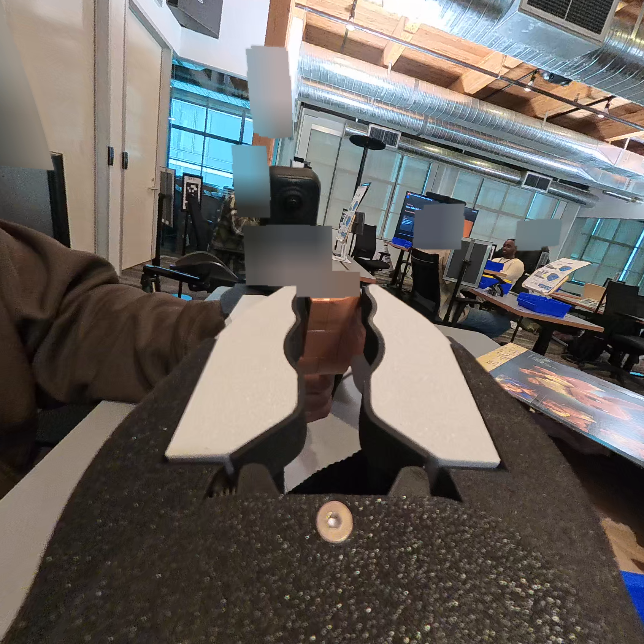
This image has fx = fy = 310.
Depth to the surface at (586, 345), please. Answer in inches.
147.0
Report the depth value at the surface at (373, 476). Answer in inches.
8.8
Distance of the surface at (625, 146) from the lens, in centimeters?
452.4
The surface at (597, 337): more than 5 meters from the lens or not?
No.
